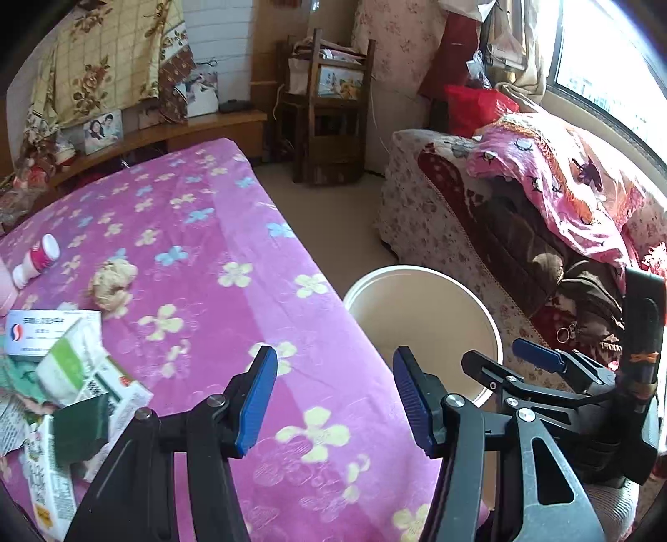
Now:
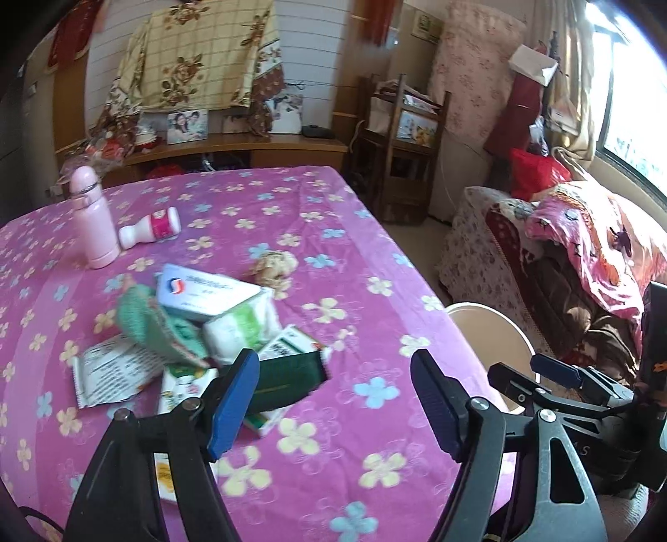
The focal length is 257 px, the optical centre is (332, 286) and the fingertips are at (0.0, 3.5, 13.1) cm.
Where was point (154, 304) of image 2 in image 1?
[5, 354]
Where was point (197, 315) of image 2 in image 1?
[36, 358]
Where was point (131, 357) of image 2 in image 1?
[13, 407]
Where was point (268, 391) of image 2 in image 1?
[67, 444]
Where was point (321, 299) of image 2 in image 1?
[160, 308]
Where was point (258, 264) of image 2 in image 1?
[90, 282]
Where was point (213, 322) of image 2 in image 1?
[40, 364]
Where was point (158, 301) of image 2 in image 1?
[6, 351]
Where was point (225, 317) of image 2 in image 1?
[48, 357]
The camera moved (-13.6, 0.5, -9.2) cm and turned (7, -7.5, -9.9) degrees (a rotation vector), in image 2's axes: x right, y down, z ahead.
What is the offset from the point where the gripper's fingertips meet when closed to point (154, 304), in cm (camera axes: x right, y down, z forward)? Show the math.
Match in image 1: (5, 354)
Lens distortion: too large to triangulate
Depth by eye ≈ 18.9 cm
Right of the camera ≈ -15.9 cm
Down from the camera ≈ 1.6 cm
Offset = (right, down, depth) − fingertips = (-15.9, 1.6, 18.9) − (0.0, 3.5, 13.1) = (-15.9, -1.9, 5.8) cm
Between the fingers? no
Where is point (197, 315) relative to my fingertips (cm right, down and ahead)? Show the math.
Match in image 1: (36, 358)
Lens distortion: too large to triangulate
Depth by eye ≈ 21.8 cm
Right of the camera ≈ -12.8 cm
Down from the camera ≈ 2.8 cm
Offset = (right, down, depth) − fingertips = (-12.8, 2.8, 21.8) − (0.0, 3.5, 13.1) = (-12.8, -0.7, 8.7) cm
Between the fingers? no
